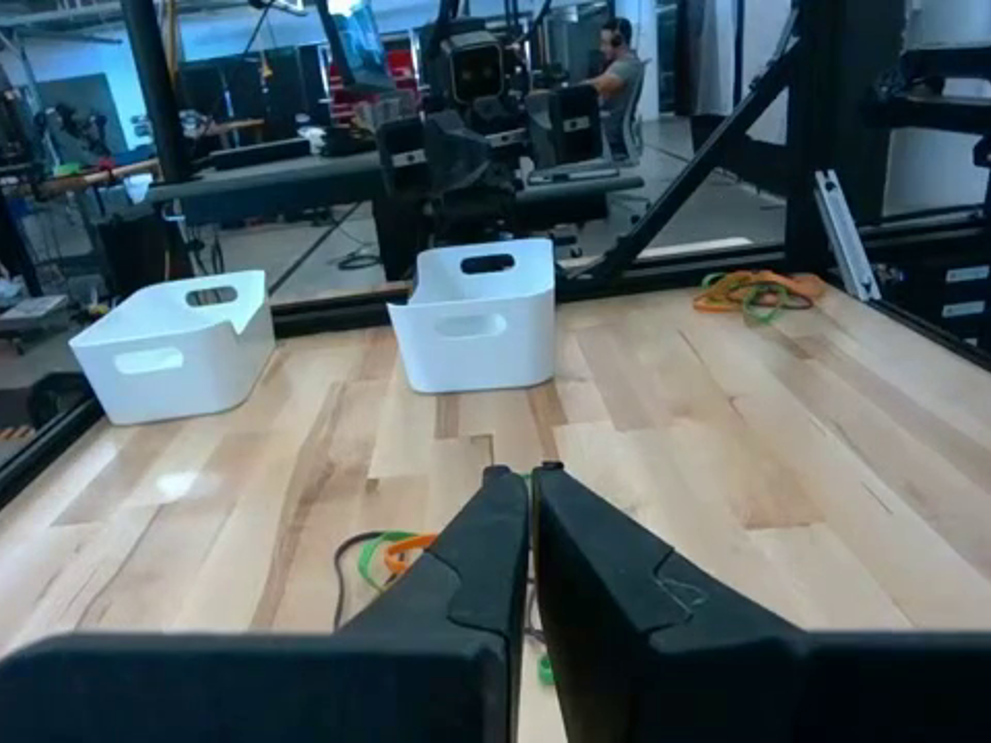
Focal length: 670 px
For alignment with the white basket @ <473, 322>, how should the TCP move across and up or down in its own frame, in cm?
Left 0.7 cm, down 8.6 cm.
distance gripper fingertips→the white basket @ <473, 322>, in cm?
43.0 cm.
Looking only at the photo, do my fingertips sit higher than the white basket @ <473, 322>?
No.
